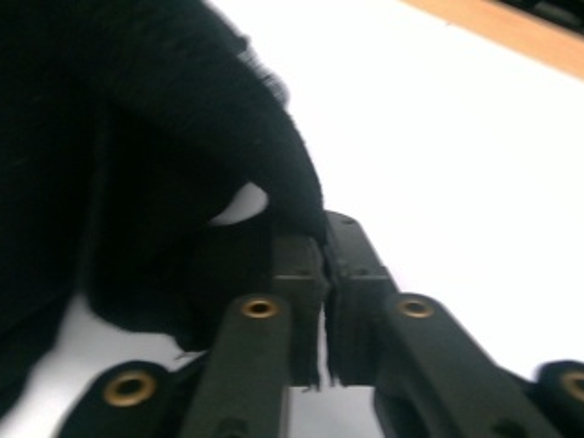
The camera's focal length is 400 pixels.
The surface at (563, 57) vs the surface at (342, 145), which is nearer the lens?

the surface at (342, 145)

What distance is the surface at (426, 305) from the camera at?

0.072 meters

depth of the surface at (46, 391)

0.091 meters

